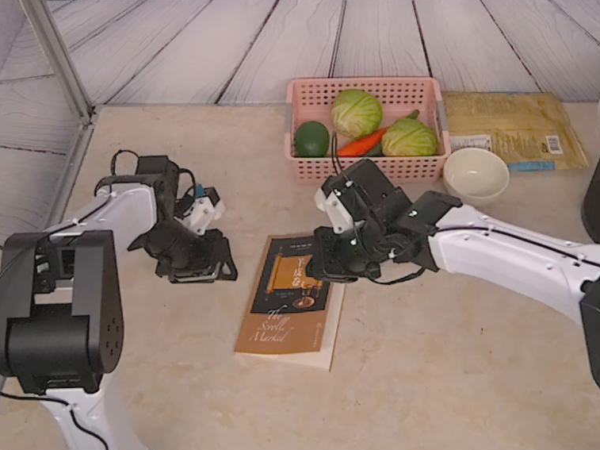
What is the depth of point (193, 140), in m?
1.193
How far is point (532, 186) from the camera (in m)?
1.103
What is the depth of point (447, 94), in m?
1.231
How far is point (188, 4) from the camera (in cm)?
109.4
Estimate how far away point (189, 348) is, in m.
0.909
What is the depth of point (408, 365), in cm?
89.2
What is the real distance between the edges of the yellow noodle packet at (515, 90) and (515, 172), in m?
0.199
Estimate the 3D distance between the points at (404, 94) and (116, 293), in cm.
77.0
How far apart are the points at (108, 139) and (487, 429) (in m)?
0.860
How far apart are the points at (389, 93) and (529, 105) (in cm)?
29.1
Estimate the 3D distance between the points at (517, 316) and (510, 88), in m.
0.498
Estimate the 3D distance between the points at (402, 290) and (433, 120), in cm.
34.5
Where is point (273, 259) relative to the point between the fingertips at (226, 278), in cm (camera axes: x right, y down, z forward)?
7.2, -2.3, 3.8
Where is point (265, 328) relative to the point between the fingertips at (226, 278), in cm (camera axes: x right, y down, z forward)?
6.8, 6.5, -4.5
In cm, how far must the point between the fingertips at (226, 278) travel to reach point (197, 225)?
11.5
